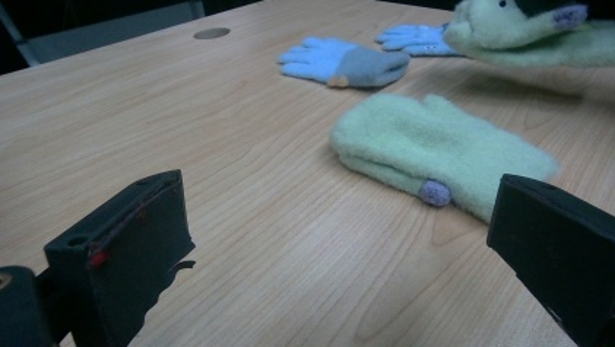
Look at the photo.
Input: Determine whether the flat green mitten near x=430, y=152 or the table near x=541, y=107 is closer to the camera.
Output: flat green mitten
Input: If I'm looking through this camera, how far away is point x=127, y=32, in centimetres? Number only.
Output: 143.1
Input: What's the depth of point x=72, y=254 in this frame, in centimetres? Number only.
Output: 5.5
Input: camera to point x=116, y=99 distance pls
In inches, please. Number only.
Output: 11.6
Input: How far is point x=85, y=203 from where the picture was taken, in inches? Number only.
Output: 7.4
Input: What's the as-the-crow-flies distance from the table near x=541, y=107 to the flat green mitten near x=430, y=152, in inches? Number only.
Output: 5.1
